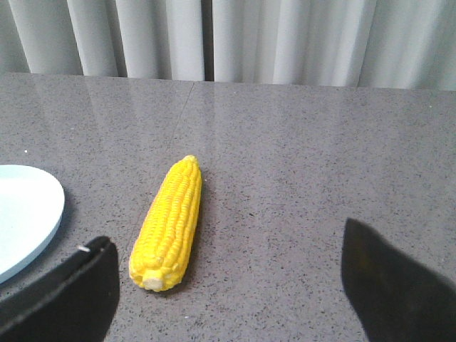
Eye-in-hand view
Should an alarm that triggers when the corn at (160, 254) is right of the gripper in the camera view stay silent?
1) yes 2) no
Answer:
1) yes
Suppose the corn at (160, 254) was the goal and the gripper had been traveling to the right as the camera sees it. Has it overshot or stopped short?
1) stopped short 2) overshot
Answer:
2) overshot
